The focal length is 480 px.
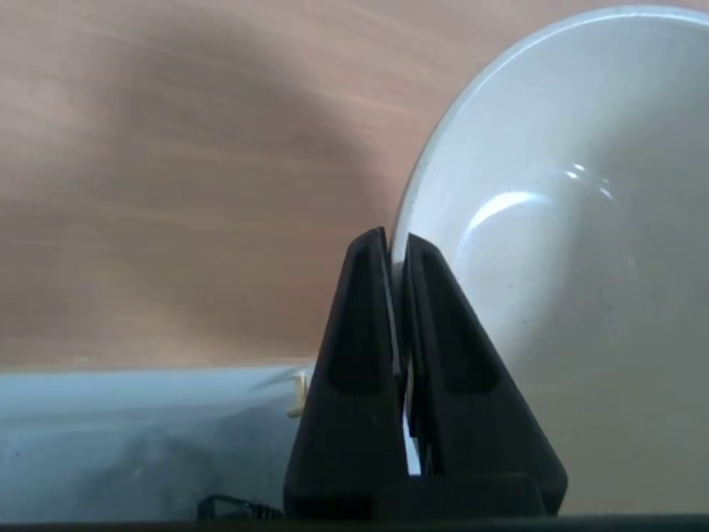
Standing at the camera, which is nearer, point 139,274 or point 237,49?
point 139,274

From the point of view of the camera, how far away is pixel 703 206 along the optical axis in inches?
6.11

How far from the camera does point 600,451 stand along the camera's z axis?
5.99 inches

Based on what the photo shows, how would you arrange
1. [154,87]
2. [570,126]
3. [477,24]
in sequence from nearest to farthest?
1. [570,126]
2. [154,87]
3. [477,24]

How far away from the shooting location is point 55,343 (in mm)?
154

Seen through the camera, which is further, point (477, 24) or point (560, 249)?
point (477, 24)

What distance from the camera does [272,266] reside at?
0.668 feet

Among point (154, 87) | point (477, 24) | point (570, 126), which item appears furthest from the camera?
point (477, 24)

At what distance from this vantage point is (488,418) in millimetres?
75

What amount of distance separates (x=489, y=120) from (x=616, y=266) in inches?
2.94

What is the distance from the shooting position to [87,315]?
16.2 cm

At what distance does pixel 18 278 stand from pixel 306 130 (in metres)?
0.141

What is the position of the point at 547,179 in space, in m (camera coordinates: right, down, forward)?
(0.065, -0.029, 0.163)

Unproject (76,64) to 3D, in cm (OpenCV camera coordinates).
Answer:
(-11.3, -8.2, 19.5)

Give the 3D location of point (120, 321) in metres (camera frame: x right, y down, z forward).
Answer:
(-0.081, 0.019, 0.166)

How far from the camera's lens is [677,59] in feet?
0.433

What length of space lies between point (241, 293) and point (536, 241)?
11.3cm

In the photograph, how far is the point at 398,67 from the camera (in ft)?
0.986

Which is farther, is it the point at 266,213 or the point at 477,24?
the point at 477,24

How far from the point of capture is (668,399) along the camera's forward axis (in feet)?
0.506

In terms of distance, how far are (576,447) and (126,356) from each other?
0.501 feet

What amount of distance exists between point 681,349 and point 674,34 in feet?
0.320
